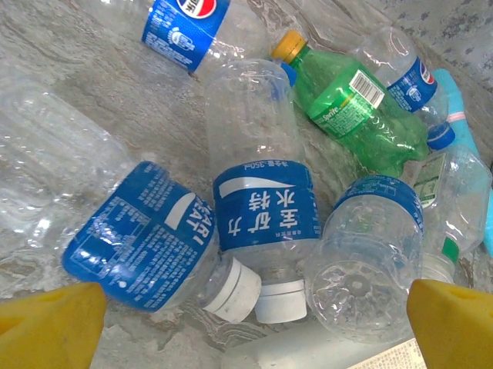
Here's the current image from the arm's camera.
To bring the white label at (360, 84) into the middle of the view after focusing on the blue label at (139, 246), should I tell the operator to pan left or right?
right
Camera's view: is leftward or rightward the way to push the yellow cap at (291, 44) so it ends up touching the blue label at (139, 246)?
leftward
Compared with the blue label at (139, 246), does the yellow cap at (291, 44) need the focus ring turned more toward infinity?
yes
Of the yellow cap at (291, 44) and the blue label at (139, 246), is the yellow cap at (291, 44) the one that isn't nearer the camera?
yes
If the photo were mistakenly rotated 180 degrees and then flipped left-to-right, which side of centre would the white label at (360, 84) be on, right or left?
right
